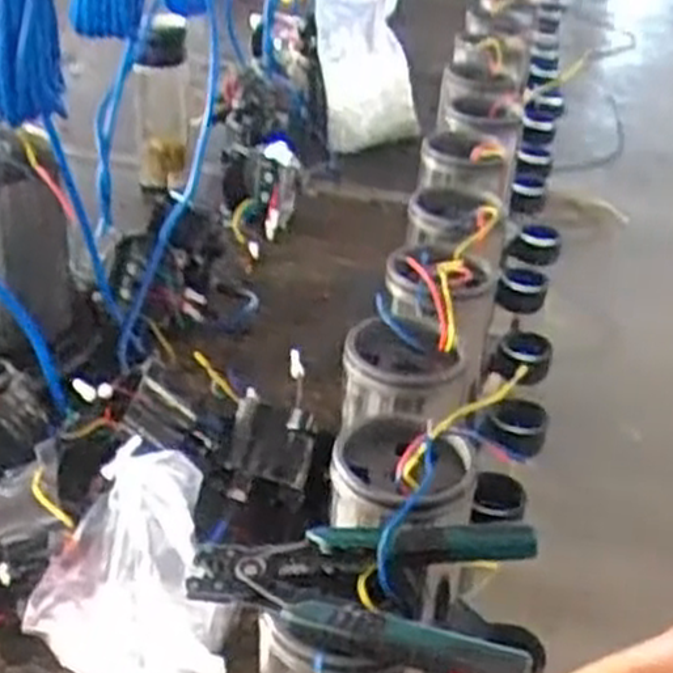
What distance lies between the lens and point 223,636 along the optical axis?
26.38 inches

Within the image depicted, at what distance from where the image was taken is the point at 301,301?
1.148 m

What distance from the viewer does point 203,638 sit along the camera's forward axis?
668 mm

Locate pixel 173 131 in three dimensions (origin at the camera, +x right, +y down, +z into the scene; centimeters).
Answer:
(-20.1, -25.2, 128.6)

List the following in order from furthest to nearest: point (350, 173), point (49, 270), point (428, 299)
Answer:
point (350, 173) → point (49, 270) → point (428, 299)

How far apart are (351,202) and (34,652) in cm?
77.9

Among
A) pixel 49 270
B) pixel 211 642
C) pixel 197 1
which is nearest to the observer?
pixel 211 642

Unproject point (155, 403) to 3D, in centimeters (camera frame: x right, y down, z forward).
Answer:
(-14.6, 5.5, 82.2)

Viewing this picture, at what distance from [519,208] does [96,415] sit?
726 mm

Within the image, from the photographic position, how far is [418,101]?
1605 mm

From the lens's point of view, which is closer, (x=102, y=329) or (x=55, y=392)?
(x=55, y=392)

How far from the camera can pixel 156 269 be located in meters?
1.045

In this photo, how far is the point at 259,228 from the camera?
4.089ft

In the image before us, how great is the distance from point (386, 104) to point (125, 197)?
43.0 centimetres

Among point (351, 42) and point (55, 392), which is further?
point (351, 42)

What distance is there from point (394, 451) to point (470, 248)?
0.258 meters

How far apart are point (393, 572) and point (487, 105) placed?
75.7 centimetres

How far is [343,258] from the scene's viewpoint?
1202 mm

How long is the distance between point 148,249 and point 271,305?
157 mm

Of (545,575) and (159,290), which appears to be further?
(545,575)

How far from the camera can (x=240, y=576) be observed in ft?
1.724

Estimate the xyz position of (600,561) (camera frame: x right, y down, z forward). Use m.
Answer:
(0.517, 0.440, 1.959)

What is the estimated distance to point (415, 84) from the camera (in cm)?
155.2
